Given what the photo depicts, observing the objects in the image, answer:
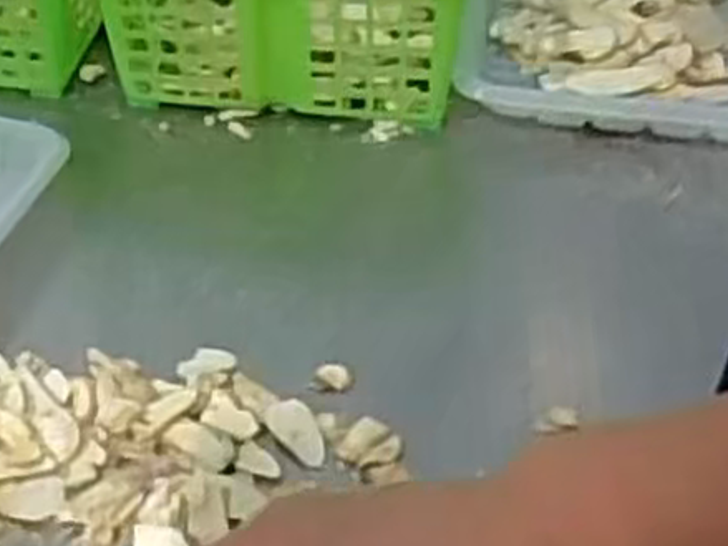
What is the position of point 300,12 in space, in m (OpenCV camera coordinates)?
(-0.033, -0.137, 0.634)

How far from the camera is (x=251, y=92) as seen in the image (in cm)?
68.6

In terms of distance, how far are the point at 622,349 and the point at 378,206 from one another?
140mm

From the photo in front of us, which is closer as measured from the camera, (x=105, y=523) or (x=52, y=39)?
(x=105, y=523)

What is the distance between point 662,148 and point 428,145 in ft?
0.396

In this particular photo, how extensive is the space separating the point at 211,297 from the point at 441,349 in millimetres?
113

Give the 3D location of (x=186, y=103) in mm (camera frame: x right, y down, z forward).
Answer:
(-102, -98, 695)

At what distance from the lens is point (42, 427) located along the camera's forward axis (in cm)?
49.7

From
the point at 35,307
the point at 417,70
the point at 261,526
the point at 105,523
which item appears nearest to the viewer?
the point at 261,526

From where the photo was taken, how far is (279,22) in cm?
64.4

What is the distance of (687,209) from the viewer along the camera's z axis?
63.6 cm

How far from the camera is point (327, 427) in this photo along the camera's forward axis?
20.35 inches

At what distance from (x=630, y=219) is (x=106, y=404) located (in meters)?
0.280

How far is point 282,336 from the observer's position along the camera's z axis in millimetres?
587

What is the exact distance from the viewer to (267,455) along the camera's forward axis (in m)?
0.504

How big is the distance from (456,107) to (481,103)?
0.52 inches

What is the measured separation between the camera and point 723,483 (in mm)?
359

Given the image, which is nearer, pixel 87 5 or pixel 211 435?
pixel 211 435

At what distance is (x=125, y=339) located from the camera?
22.89 inches

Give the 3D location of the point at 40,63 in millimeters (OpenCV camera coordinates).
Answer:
(-189, -122, 691)

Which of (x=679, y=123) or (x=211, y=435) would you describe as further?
(x=679, y=123)

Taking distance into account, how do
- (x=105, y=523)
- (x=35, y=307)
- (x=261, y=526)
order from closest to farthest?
(x=261, y=526) < (x=105, y=523) < (x=35, y=307)

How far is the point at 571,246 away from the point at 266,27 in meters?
0.194
